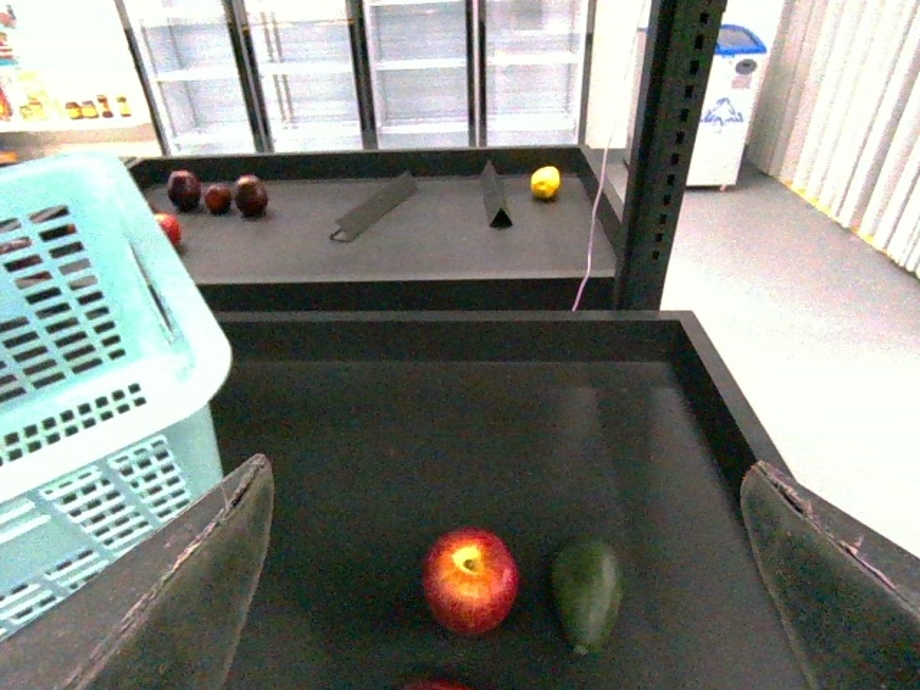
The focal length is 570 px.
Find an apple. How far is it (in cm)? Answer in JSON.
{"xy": [470, 580], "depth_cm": 45.5}
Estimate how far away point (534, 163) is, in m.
1.439
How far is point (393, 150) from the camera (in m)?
1.435
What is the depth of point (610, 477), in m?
0.624
